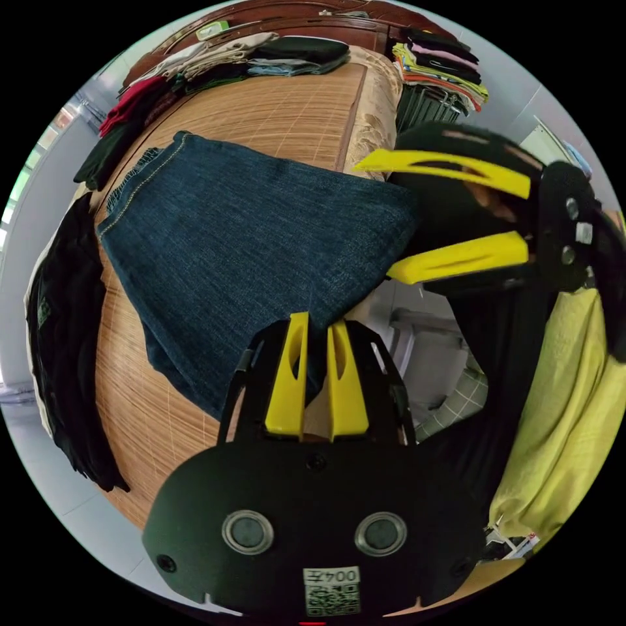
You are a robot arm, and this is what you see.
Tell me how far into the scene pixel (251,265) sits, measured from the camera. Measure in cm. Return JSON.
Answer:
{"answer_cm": 24.7}
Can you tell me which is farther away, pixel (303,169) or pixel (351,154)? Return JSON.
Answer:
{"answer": "pixel (351,154)"}
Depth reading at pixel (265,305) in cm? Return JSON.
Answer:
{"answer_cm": 24.4}
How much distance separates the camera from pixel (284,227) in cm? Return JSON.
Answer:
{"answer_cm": 24.8}
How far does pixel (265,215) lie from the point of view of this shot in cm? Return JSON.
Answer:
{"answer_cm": 25.1}
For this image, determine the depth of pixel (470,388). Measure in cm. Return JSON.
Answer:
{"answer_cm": 33.7}
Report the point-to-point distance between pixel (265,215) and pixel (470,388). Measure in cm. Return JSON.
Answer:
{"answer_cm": 57.0}
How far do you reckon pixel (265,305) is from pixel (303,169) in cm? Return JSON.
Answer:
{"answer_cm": 23.1}
